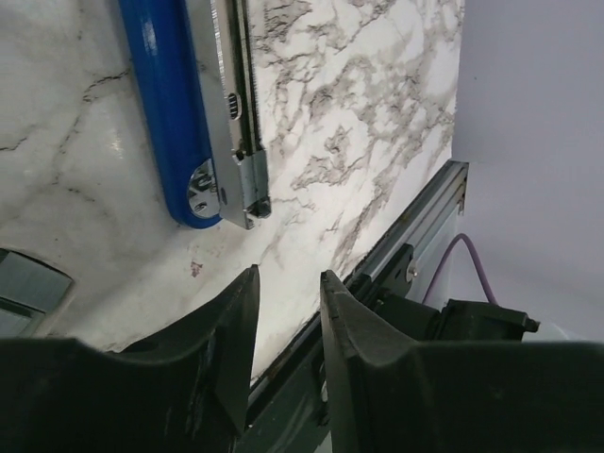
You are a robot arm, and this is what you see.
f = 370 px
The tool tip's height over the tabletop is 55 millimetres.
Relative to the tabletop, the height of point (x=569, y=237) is 162 millimetres.
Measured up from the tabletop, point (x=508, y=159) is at 64 millimetres.
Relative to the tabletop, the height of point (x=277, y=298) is 0 millimetres.
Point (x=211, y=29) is 34 millimetres above the tabletop.
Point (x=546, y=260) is 142 millimetres above the tabletop.
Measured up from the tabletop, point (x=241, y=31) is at 37 millimetres.
